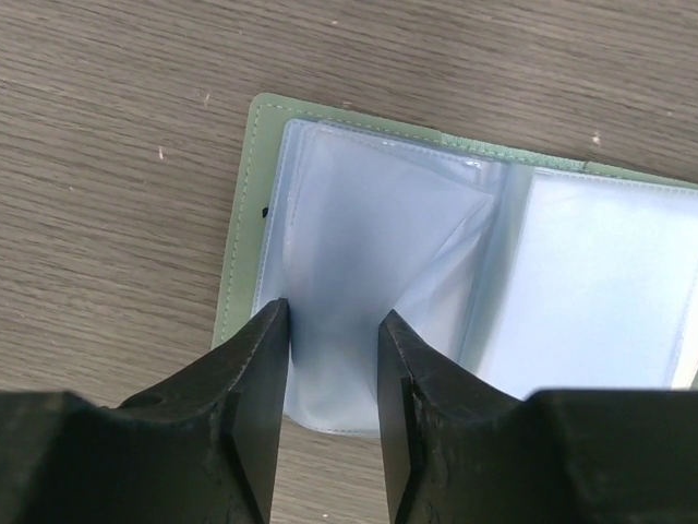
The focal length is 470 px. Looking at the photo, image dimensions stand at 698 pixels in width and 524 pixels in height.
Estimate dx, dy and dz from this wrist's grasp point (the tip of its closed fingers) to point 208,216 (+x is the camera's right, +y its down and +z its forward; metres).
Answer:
(-0.039, -0.032, 0.004)

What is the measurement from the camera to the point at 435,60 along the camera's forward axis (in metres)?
0.142

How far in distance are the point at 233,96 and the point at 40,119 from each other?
0.063 meters

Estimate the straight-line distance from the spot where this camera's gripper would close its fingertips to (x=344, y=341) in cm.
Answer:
0.9

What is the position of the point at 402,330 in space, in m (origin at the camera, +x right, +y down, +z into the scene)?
(0.014, 0.017, 0.120)

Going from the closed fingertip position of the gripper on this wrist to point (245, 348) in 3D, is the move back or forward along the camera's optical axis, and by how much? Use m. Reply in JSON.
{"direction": "back", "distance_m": 0.045}

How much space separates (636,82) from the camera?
0.142 meters

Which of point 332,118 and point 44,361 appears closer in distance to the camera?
point 332,118

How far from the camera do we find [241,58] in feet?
0.467

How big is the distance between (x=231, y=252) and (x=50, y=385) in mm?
86

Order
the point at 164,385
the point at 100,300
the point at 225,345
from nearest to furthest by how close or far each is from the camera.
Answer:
1. the point at 164,385
2. the point at 225,345
3. the point at 100,300

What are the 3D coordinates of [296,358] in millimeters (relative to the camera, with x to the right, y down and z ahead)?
(-17, 30, 148)

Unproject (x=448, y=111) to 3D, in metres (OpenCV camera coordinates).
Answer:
(0.030, -0.046, 0.145)

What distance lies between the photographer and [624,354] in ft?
0.470

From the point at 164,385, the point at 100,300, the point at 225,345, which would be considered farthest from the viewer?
the point at 100,300

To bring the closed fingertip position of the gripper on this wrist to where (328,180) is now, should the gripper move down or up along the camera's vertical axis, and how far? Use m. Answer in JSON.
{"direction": "up", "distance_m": 0.041}

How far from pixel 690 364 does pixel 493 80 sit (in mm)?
116

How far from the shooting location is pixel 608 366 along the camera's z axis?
0.144 m

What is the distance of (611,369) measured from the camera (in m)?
0.144

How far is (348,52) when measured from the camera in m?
0.142

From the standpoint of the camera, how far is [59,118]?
0.482ft

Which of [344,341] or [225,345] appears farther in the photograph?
[344,341]

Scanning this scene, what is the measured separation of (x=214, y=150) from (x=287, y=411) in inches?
3.45

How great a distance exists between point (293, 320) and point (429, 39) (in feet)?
0.307

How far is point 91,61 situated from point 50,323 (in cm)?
8.9

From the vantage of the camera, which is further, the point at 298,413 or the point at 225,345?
the point at 298,413

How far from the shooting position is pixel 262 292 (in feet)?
0.510
